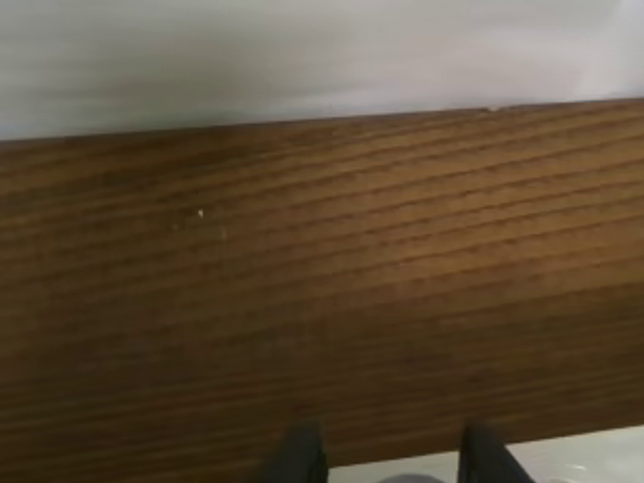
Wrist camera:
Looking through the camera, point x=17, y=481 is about 20 cm away.
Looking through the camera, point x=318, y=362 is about 22 cm away.
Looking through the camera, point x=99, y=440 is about 20 cm away.
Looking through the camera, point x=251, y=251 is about 23 cm away.
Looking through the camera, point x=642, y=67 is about 25 cm away.
